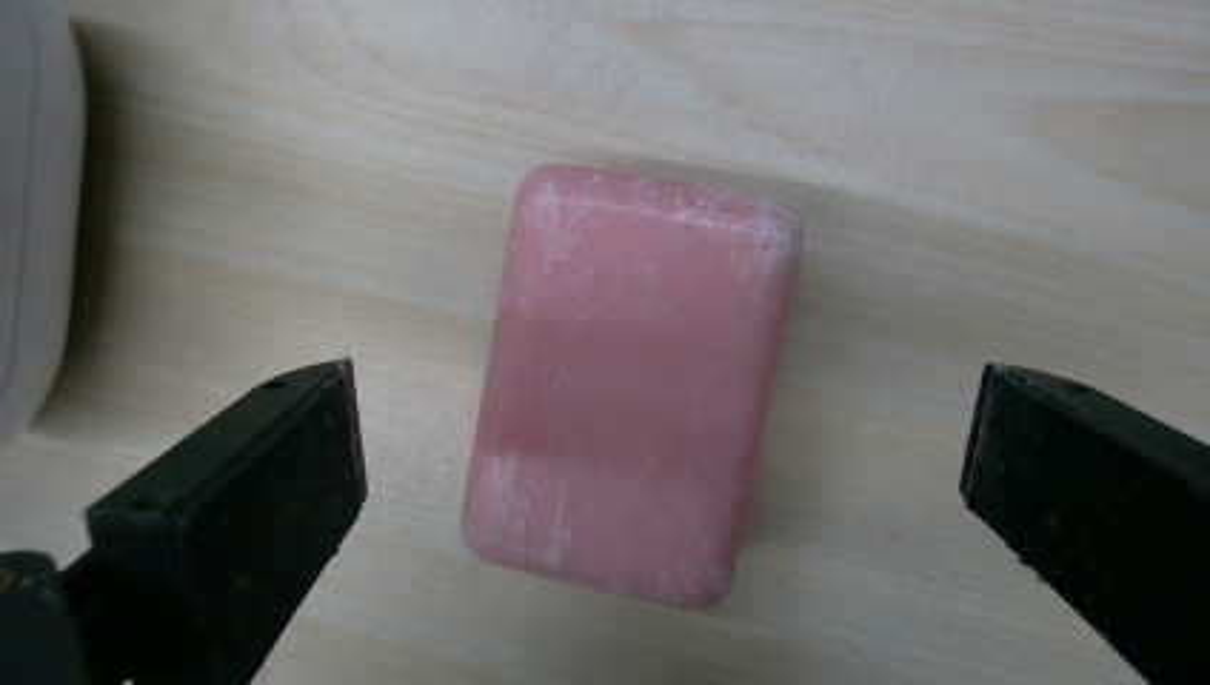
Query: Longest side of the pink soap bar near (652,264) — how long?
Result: It's about 7.4 cm long.
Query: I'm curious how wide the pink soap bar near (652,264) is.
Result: 5.0 cm
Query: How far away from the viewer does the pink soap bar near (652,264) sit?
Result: I'd estimate 10.8 cm.
